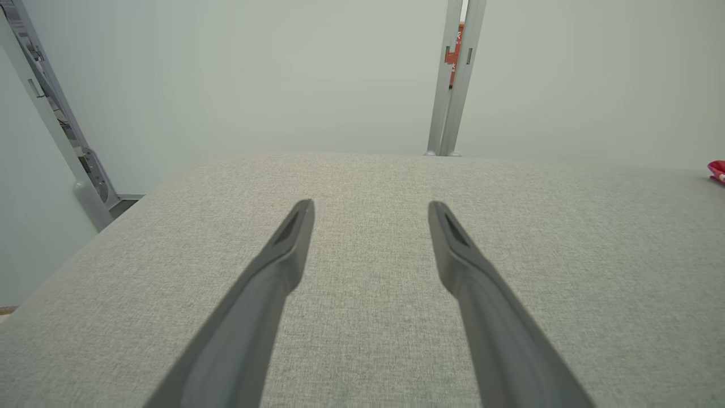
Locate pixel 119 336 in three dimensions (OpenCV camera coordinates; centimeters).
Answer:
(-17.5, 10.2, 19.0)

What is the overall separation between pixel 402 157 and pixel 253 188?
230mm

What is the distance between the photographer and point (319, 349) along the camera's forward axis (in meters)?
0.184

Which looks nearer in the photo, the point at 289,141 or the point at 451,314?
the point at 451,314

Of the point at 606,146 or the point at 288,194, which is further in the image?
the point at 606,146

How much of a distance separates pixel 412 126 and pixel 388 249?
542 mm

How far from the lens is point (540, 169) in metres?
0.406

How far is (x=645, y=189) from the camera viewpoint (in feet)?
1.185

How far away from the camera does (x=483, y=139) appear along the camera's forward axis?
0.743 metres

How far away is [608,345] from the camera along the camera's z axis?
0.600 ft

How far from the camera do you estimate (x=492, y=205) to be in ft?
1.029

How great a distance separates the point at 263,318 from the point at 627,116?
0.985 meters

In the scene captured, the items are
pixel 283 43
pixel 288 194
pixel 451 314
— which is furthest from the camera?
pixel 283 43

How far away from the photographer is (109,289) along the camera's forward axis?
0.737 ft

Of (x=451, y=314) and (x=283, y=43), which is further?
(x=283, y=43)

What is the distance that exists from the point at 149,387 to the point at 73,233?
66.1 cm

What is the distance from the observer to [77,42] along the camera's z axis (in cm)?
61.8

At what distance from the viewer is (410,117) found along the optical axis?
0.719 m

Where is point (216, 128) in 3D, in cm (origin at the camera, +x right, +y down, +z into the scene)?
(-39.4, -17.7, 74.0)

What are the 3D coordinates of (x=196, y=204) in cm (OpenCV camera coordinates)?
(-19.7, 1.2, 32.5)

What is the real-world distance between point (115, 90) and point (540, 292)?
0.968 m

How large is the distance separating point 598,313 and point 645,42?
76.4 centimetres

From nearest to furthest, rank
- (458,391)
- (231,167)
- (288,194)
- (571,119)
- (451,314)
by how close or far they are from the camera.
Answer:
(458,391), (451,314), (288,194), (231,167), (571,119)
